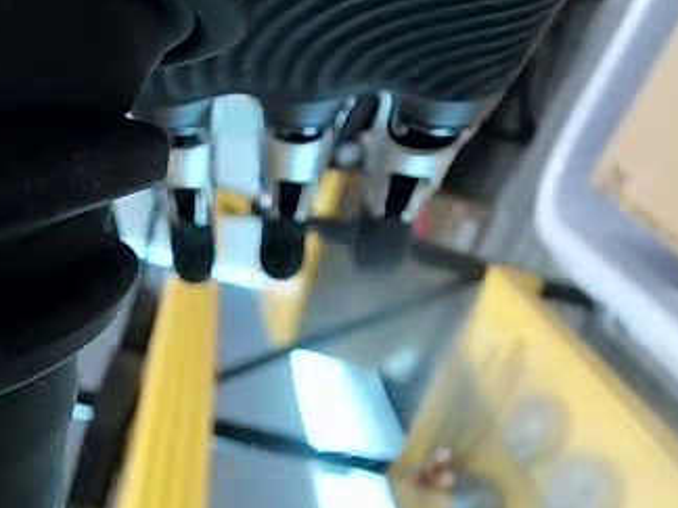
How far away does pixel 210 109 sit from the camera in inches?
5.35

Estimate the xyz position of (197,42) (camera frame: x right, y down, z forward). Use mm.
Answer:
(-16, -24, 75)

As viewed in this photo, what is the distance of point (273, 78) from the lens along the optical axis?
0.103 meters

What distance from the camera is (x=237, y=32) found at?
0.245 ft

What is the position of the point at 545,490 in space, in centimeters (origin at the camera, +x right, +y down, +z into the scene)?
(24.1, 28.4, 78.7)

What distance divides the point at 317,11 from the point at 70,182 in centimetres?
4.8

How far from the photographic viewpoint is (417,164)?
147 mm

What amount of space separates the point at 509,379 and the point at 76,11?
0.917 meters

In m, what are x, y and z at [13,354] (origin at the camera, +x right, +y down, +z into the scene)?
(-0.030, 0.009, 0.054)

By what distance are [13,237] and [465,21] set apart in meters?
0.068

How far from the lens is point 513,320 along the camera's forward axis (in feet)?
3.128

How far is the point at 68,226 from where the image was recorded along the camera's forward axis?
63mm

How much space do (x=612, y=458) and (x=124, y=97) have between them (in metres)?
0.757

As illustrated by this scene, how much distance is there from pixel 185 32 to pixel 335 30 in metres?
0.030

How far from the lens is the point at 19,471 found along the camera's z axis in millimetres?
63

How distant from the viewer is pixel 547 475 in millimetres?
792

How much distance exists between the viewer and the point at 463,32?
0.098 metres
